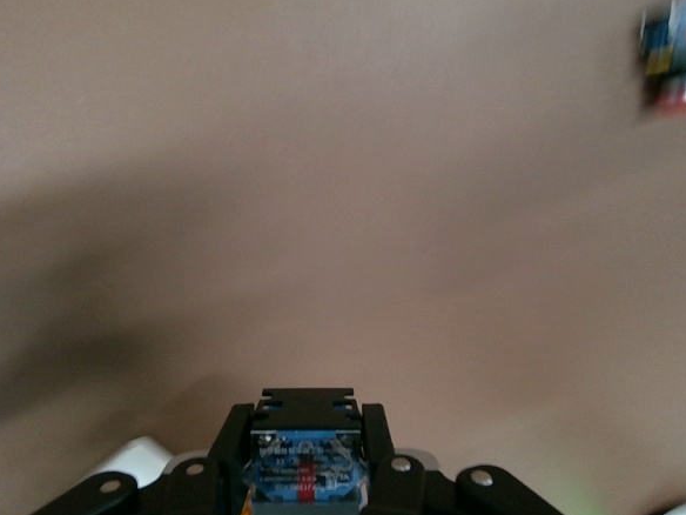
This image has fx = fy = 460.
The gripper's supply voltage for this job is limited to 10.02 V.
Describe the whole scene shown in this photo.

A plain beige-grey surface with soft shadows fills most of the view. Black jointed arms with round metal fasteners spread out along the bottom, around a blue part with a red stripe. A blurry, multicoloured item is partly visible in the upper right corner.

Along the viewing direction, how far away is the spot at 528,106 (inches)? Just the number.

14.5

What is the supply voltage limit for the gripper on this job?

The supply voltage limit is 10.02 V.

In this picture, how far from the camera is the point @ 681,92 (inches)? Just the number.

14.4

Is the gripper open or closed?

The gripper looks open, with its arms spread apart.

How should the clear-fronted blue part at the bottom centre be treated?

Gently, without scratching its clear front.

